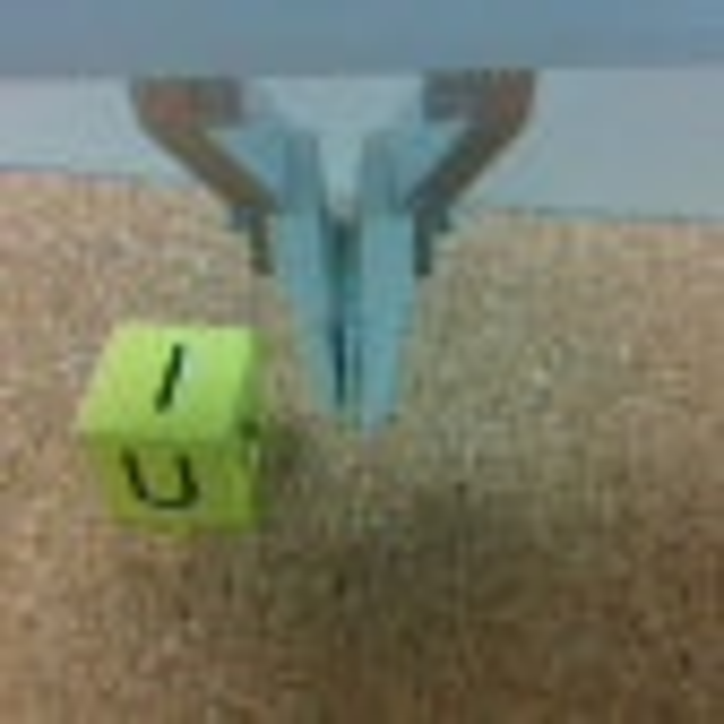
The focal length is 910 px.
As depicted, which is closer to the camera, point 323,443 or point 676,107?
point 323,443

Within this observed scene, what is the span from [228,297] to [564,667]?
144 mm

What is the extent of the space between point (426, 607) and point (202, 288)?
0.124 m

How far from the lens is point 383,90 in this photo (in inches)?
13.22

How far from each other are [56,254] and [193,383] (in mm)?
108

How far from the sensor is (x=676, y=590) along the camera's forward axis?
0.210 meters

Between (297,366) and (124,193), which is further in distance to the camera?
(124,193)

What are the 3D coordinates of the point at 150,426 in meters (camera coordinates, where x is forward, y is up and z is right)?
(0.196, -0.014, -0.047)

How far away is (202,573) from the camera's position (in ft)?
0.694

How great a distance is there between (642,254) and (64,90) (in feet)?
0.690

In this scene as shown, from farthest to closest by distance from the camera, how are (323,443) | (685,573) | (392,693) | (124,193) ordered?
(124,193), (323,443), (685,573), (392,693)

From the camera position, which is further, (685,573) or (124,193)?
(124,193)

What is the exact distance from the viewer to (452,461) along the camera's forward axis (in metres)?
0.234

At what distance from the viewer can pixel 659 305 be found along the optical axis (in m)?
0.275

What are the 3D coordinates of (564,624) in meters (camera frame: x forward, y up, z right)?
(0.204, -0.059, 0.043)

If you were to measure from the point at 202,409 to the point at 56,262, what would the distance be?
0.369ft

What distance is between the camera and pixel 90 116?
32.4cm

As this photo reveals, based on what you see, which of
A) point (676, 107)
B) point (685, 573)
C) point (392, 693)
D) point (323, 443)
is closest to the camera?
point (392, 693)

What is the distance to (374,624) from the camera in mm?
203

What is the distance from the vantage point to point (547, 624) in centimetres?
20.4

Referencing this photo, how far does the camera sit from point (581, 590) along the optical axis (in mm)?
210

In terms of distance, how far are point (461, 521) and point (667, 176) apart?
158 mm

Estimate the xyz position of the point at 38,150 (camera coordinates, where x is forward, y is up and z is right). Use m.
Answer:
(0.319, 0.074, -0.116)
